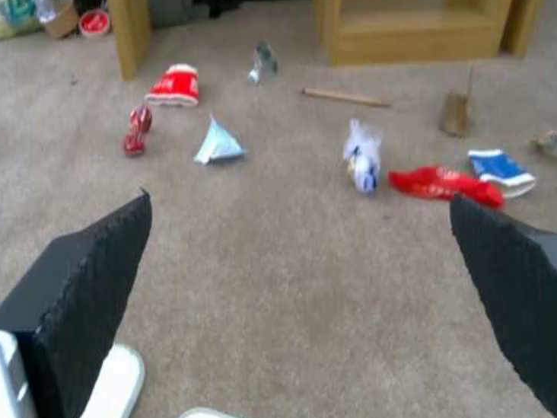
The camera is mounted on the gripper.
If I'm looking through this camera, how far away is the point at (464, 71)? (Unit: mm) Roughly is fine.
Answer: 1177
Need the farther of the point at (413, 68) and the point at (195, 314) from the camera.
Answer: point at (413, 68)
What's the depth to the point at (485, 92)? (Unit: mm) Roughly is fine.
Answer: 1078
